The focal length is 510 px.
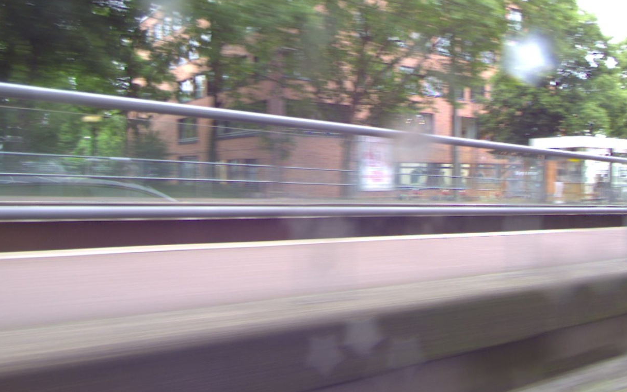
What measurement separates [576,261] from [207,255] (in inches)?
134

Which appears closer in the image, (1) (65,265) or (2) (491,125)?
(1) (65,265)

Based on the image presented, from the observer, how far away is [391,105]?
28810 millimetres

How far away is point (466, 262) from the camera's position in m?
4.40

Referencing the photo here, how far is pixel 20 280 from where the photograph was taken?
3.22 meters

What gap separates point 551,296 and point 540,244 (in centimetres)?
247

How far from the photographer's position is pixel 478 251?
516 centimetres

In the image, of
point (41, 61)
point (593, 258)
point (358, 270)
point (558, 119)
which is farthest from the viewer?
point (558, 119)

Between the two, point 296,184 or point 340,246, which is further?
point 296,184

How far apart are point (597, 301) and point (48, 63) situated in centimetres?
1534

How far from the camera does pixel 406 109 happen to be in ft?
89.4

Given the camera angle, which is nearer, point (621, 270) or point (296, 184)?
point (621, 270)

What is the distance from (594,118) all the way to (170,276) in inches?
1176

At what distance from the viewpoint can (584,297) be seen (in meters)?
3.84

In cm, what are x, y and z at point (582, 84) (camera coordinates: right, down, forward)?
(1620, -643, 3053)

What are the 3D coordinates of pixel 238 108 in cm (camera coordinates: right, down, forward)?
(-406, -454, 2740)

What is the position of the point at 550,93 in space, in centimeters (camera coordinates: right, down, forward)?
(1419, -589, 3028)

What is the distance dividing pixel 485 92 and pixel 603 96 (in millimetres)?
8350

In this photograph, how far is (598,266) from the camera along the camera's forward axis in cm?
448

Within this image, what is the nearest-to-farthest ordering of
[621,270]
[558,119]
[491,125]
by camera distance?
[621,270]
[558,119]
[491,125]

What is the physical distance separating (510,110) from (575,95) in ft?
12.2

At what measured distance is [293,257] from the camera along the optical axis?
440 cm

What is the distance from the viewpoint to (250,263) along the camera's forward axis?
4002 mm
